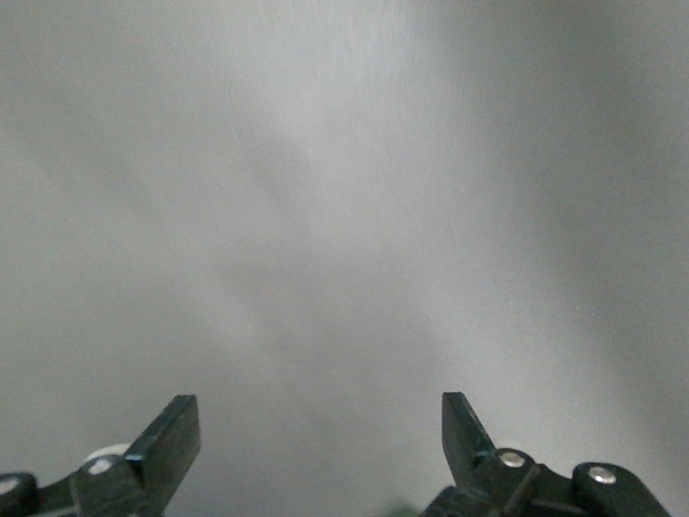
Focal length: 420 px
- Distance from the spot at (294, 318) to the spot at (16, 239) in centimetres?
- 20.4 cm.
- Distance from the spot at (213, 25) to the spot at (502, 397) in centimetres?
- 32.0 cm.
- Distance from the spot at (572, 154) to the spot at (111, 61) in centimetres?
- 30.5 cm.
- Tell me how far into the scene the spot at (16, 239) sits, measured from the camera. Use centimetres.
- 29.3 cm.
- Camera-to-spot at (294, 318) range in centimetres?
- 29.6 cm.
